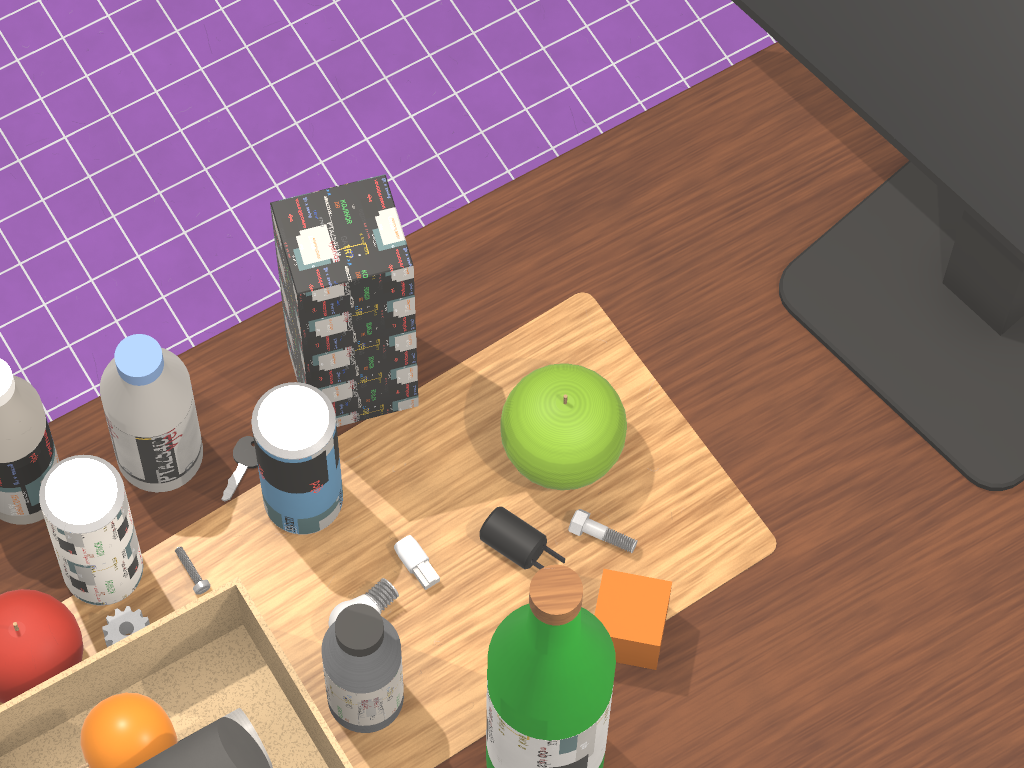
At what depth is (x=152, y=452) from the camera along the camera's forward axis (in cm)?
206.8

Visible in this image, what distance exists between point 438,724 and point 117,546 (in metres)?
0.238

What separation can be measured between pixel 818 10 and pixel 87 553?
0.580m

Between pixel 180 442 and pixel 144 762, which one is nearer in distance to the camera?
pixel 144 762

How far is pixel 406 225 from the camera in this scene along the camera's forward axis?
323.6cm

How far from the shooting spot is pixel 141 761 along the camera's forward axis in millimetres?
1950

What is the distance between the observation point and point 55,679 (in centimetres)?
199.2

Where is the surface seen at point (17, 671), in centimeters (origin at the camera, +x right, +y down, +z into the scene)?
(-31.1, 18.1, 200.8)

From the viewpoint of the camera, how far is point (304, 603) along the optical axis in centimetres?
209.5

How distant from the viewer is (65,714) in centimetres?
204.6

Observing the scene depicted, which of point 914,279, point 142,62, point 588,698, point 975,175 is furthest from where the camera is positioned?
point 142,62

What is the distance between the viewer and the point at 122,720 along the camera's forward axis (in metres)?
1.952

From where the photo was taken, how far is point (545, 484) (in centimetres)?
209.4

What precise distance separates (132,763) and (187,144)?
141.1cm

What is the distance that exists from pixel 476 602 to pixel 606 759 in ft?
0.447

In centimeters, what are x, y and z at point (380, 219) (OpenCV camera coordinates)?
(-8.2, -10.2, 197.7)

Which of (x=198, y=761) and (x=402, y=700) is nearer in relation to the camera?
(x=198, y=761)
